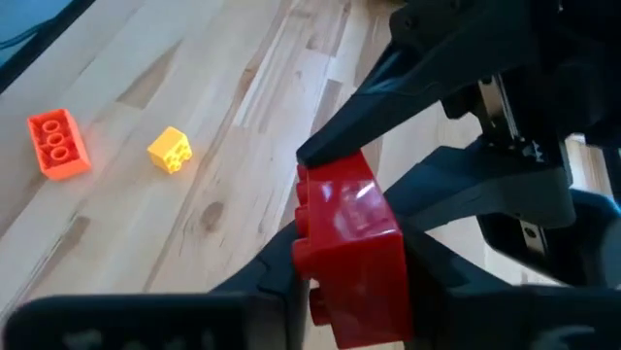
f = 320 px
<question>How wide is the yellow-orange studded plastic brick at (169, 150) from the gripper's point of view? Reply in plain English.</question>
<answer>Roughly 1.5 inches.</answer>
<question>How far back from the lens is the yellow-orange studded plastic brick at (169, 150)? Reply in plain English.</question>
<answer>It's about 11.6 inches away.</answer>
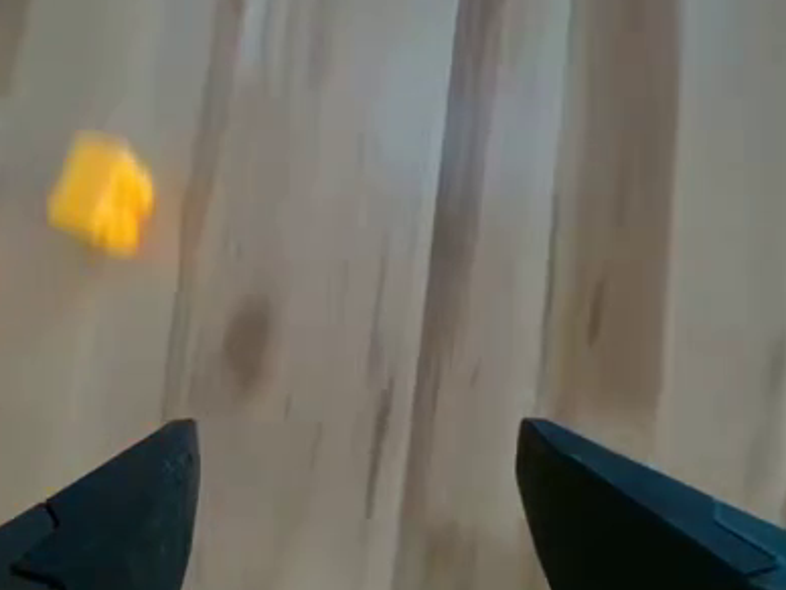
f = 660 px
<question>How far back from the lens is the yellow-orange studded plastic brick at (102, 197)? Reply in plain English.</question>
<answer>It's about 9.1 inches away.</answer>
